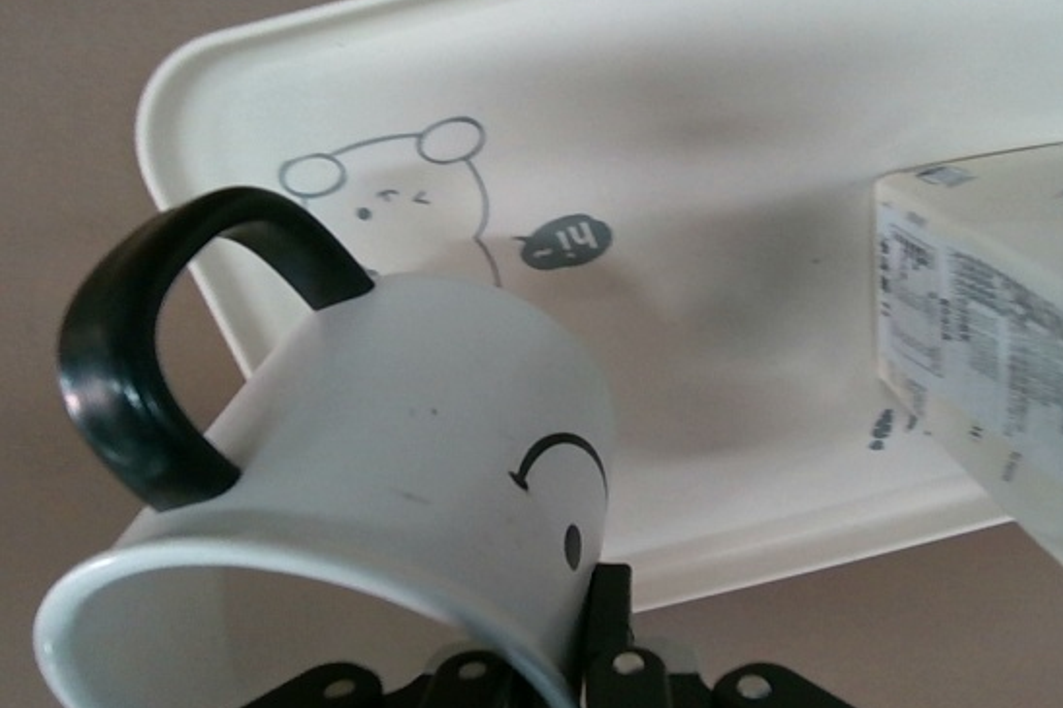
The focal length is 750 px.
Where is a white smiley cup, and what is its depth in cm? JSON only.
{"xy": [394, 499], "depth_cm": 11.5}
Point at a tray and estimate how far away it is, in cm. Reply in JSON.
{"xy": [635, 130], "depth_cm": 21.7}
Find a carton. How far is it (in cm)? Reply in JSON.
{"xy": [1058, 282], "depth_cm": 15.1}
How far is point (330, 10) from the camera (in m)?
0.19
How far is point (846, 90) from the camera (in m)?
0.22
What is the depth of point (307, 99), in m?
0.20
